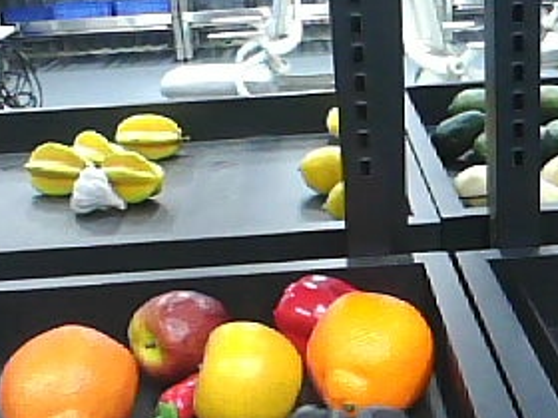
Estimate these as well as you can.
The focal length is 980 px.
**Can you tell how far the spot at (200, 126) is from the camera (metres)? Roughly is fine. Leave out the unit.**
1.63

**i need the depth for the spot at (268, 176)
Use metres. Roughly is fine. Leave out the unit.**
1.40

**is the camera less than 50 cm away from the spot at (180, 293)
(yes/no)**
No

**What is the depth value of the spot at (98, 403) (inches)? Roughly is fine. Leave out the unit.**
27

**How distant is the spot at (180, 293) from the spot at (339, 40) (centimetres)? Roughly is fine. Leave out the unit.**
24

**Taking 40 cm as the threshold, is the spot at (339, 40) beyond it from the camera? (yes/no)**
Yes

